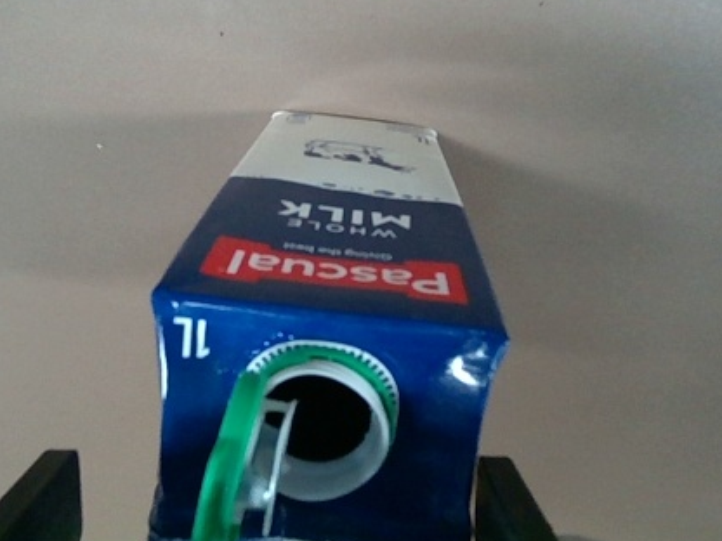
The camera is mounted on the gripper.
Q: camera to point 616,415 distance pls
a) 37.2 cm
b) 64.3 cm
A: a)
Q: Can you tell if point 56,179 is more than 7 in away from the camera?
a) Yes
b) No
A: a)
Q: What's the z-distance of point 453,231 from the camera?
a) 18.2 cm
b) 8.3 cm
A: a)
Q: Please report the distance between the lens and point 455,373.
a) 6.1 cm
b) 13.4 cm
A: b)
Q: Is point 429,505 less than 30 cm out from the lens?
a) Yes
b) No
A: a)
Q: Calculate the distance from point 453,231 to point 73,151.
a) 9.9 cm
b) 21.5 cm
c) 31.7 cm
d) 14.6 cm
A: b)
